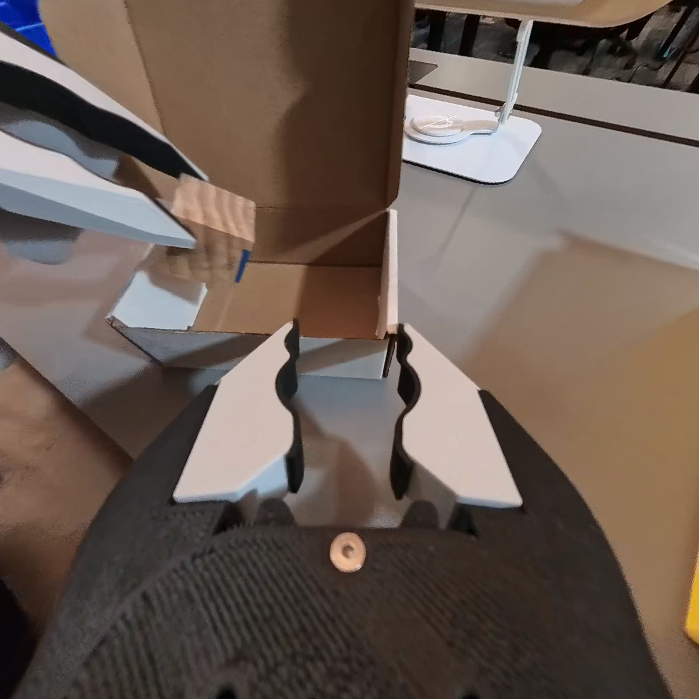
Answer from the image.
the open mailer box at (386,280) distance from viewpoint: 18.1 cm.
the lid at (272,113) observed depth: 17.6 cm.
pixel (632,111) z-depth: 39.3 cm.
pixel (23,210) observed depth: 10.7 cm.
lens-to-pixel (131,403) distance: 18.8 cm.
camera distance pixel (632,234) minus pixel (484,500): 20.3 cm.
more distant: pixel (593,332) or pixel (12,113): Pixel (593,332).
